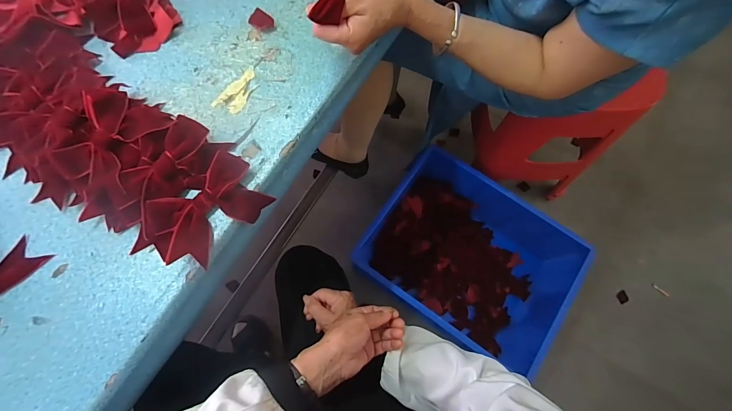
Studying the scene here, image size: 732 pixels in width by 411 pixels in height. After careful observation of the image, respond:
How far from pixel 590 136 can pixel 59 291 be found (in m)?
1.05

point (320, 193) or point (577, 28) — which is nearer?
point (577, 28)

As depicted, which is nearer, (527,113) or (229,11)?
(229,11)

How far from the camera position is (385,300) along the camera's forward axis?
982mm

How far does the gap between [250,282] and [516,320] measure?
808mm

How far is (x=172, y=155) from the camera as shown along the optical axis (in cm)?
37.5

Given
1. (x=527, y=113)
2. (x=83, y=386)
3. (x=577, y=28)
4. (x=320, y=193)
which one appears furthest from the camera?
(x=320, y=193)

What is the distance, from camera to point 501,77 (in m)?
0.46

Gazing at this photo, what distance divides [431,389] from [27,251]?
49.1 centimetres

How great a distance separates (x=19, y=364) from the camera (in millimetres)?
340

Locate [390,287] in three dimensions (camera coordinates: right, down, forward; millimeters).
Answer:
(62, 205, 839)

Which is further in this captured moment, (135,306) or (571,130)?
(571,130)

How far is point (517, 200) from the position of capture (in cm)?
91.2

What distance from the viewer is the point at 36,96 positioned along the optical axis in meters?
0.41

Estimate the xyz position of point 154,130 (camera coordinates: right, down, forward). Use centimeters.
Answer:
(-24.1, -8.6, 38.2)

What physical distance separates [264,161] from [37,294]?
27.6 cm

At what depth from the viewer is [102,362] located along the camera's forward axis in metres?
0.34

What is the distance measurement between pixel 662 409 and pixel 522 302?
52.8 cm

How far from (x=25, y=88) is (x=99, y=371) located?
35.6cm

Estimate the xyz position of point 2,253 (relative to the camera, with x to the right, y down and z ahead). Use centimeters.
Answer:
(-39.7, 5.3, 36.6)

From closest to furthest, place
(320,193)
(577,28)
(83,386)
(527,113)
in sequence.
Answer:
(83,386) → (577,28) → (527,113) → (320,193)

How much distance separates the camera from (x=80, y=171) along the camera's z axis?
370 mm

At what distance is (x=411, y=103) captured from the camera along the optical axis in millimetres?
1198
